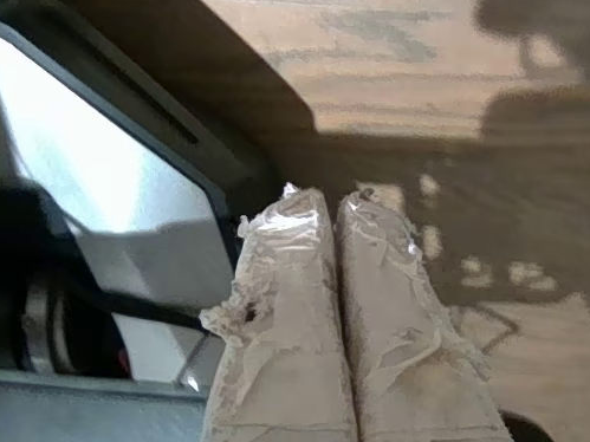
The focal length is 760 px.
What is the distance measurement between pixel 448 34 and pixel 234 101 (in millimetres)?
187

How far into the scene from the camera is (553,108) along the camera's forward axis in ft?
2.102

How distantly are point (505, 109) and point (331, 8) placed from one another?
0.166 m

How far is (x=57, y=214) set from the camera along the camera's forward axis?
46.9 cm

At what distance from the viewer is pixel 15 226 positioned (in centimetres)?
48.1

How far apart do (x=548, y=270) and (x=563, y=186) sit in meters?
0.086

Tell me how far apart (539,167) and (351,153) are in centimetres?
16.1

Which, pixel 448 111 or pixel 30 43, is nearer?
pixel 30 43

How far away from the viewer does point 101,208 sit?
45.8cm

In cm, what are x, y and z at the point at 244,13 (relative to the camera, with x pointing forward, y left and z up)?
(63.9, 4.4, 17.0)

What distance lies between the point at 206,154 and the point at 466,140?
0.276 metres

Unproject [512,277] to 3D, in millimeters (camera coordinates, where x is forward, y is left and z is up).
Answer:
(720, -201, -53)

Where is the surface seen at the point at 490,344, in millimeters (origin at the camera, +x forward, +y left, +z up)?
(764, -193, -124)

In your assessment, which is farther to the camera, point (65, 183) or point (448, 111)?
point (448, 111)

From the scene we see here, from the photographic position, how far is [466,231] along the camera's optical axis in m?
0.704

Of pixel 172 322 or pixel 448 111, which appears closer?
pixel 172 322

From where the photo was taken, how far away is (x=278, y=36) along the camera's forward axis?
0.644 meters

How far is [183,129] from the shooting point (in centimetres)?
47.6

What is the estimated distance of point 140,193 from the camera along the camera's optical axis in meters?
0.452

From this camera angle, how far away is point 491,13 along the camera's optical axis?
24.14 inches

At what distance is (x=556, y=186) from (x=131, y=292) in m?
0.385
